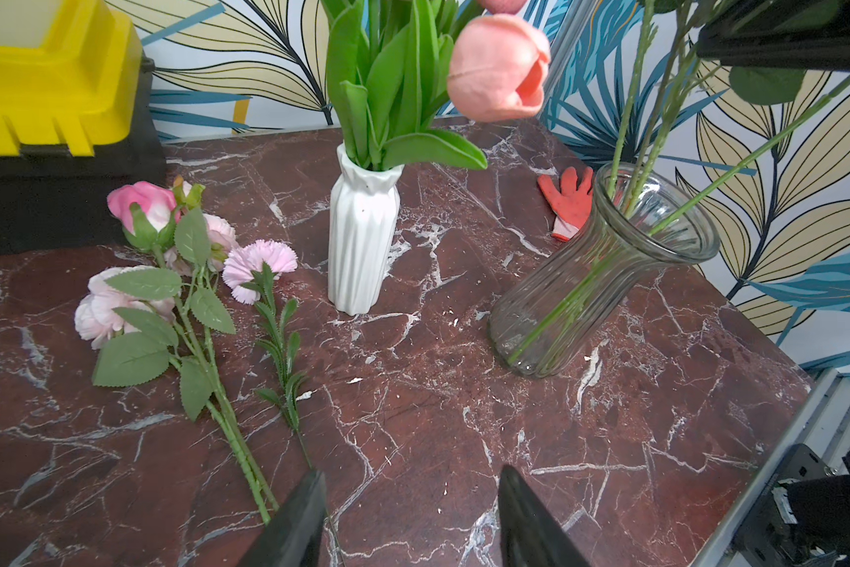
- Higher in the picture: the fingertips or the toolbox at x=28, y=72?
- The toolbox at x=28, y=72
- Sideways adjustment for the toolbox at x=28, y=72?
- 27.0 cm left
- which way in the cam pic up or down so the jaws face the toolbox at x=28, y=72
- Up
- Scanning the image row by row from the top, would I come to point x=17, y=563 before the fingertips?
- No
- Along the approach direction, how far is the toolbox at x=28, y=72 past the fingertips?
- 21.2 cm
